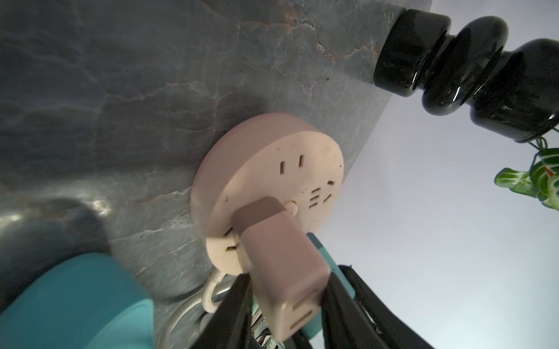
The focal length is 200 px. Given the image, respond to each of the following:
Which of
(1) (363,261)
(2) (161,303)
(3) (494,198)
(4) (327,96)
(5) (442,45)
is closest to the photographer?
(2) (161,303)

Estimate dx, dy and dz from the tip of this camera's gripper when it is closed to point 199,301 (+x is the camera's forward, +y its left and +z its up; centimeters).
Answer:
(7.9, 7.3, -5.7)

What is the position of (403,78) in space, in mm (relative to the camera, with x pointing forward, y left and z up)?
(249, -154, 112)

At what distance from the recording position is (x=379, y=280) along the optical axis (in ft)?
1.920

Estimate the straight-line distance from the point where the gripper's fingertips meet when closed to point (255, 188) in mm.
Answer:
45

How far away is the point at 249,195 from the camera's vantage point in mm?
99

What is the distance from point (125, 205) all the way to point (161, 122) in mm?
36

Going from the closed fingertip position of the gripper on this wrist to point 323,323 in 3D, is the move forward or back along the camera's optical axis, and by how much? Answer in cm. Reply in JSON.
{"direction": "back", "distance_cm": 2.2}

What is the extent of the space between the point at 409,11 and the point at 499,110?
0.473 ft

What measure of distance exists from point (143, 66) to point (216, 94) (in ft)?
0.099

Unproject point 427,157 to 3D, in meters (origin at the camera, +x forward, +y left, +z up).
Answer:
(0.483, -0.360, 0.033)

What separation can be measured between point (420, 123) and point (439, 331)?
0.537m

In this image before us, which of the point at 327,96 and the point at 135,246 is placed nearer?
the point at 135,246

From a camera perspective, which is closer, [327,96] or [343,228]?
[327,96]

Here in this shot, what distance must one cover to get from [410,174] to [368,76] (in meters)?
0.357

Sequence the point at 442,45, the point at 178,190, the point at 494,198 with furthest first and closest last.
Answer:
the point at 494,198 → the point at 442,45 → the point at 178,190

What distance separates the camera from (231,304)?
7.4cm

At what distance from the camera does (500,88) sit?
0.204 m

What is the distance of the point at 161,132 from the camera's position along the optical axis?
3.11 inches

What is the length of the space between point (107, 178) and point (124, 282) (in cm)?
3.8

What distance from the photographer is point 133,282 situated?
0.078 metres

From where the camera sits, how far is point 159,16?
0.201 feet

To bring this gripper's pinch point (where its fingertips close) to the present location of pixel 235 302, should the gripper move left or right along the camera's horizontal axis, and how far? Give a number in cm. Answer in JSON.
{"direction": "left", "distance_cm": 1.8}

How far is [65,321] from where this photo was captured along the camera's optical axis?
62mm

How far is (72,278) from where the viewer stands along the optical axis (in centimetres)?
6.9

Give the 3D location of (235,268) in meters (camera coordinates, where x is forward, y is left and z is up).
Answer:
(0.124, 0.029, -0.057)
